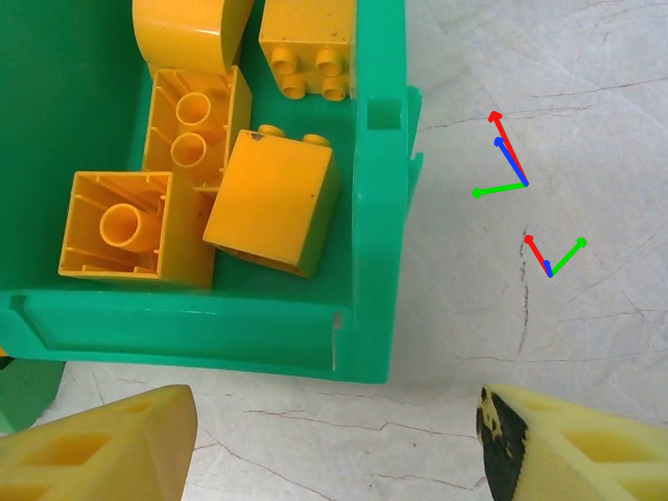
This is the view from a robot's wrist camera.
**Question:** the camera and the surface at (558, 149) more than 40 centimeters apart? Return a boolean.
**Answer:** false

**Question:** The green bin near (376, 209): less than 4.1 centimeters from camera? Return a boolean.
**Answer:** false

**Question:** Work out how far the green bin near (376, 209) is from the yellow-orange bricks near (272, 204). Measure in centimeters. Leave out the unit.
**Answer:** 4.8

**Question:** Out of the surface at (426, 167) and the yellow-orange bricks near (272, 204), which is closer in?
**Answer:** yellow-orange bricks near (272, 204)

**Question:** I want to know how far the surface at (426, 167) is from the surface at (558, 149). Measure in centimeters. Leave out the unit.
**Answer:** 4.9

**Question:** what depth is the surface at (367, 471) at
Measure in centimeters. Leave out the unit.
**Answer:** 14.0

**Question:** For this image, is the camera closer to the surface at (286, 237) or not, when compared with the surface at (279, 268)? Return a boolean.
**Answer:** true

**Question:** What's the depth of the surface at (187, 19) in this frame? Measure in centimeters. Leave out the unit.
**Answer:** 13.6

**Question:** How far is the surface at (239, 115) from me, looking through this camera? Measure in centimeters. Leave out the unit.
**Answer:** 15.1

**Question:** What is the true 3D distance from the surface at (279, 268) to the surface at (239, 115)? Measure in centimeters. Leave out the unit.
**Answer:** 5.9

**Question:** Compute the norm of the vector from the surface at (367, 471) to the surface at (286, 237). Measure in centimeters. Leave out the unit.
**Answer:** 8.6

